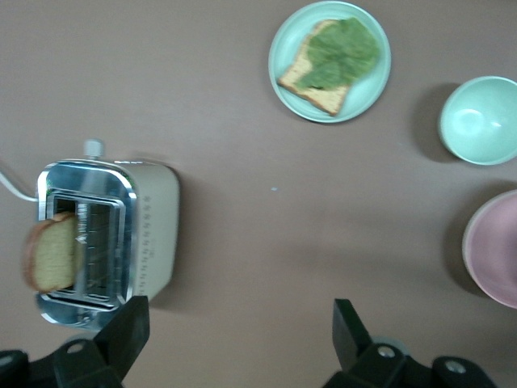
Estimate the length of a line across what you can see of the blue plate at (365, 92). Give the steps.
Actual size ≈ 20.7 cm
Edge pixels: (276, 34), (383, 88)
Apparent size = √((383 − 276)² + (88 − 34)²) = 120 px
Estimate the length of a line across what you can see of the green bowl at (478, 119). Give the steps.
Actual size ≈ 13.6 cm
Edge pixels: (478, 78), (478, 164)
Apparent size = 164 − 78 = 86 px
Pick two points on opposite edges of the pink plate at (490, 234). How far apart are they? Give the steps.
Actual size ≈ 16.1 cm
Edge pixels: (489, 200), (489, 296)
Apparent size = 296 − 200 = 96 px
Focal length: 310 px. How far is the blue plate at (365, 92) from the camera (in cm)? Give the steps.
Depth = focal length × actual size / apparent size = 310 × 20.7 / 120 = 53.5 cm
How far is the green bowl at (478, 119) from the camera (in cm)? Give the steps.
Depth = focal length × actual size / apparent size = 310 × 13.6 / 86 = 49.0 cm
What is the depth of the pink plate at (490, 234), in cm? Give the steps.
Depth = focal length × actual size / apparent size = 310 × 16.1 / 96 = 52.0 cm
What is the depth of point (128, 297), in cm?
44.9
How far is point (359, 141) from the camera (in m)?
0.559
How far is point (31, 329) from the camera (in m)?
0.665
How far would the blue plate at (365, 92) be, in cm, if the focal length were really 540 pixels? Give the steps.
Depth = focal length × actual size / apparent size = 540 × 20.7 / 120 = 93.2 cm
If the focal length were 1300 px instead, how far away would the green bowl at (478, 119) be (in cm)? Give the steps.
Depth = focal length × actual size / apparent size = 1300 × 13.6 / 86 = 205.6 cm
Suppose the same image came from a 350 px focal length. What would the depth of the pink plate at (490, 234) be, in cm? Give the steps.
Depth = focal length × actual size / apparent size = 350 × 16.1 / 96 = 58.7 cm
